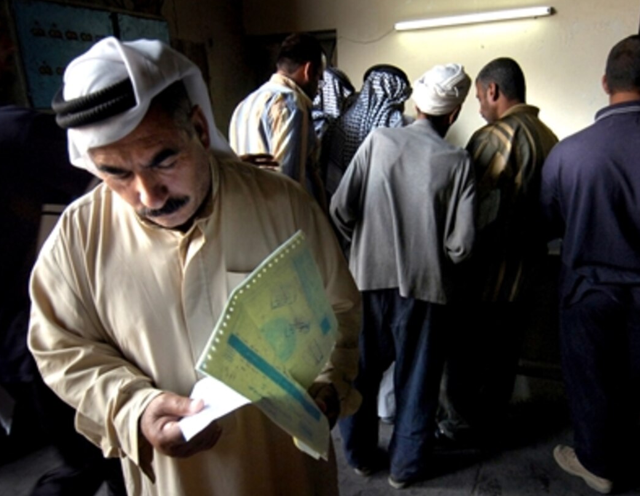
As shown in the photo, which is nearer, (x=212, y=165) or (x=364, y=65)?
(x=212, y=165)

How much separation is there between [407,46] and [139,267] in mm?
4277

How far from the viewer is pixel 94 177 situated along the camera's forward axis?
4.76 feet

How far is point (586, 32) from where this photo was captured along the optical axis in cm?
382

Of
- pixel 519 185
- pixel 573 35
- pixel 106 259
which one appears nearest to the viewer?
pixel 106 259

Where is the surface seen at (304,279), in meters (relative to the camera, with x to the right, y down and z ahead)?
(-0.02, 0.05, 0.71)

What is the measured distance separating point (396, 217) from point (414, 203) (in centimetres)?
9

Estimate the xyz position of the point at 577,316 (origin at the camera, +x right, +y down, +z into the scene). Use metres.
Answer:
(1.06, 0.28, 1.86)

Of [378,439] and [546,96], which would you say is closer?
[378,439]

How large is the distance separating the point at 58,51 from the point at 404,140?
2214 millimetres

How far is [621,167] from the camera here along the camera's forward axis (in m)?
1.62

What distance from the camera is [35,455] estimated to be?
2388mm

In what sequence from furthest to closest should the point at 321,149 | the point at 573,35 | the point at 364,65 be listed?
1. the point at 364,65
2. the point at 573,35
3. the point at 321,149

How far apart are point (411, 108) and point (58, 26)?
10.4 feet

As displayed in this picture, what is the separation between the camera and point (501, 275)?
2.04 m

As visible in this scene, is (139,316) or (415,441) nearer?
(139,316)

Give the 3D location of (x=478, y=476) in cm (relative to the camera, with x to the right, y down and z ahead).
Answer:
(72, 104, 206)

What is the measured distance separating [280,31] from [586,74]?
2985 millimetres

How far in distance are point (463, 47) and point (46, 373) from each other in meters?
4.41

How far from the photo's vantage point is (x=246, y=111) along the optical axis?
7.00 ft

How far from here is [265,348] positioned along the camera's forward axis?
0.66m

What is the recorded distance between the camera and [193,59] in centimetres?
415

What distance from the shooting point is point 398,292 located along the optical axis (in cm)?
186
